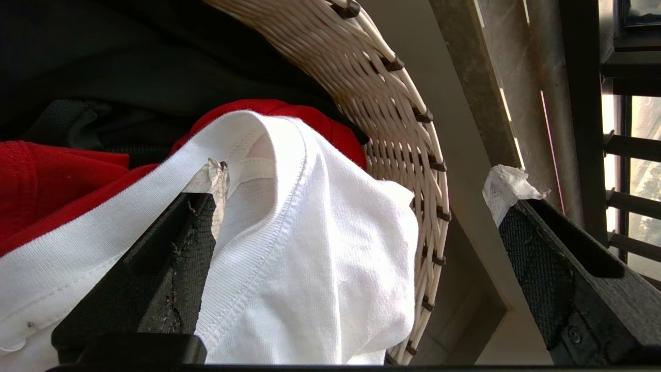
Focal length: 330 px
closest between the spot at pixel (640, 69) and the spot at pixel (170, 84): spot at pixel (170, 84)
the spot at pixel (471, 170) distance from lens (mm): 541
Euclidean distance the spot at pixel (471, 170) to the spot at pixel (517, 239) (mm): 483
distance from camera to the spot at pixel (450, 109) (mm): 444
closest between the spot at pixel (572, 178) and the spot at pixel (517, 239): spot at pixel (517, 239)
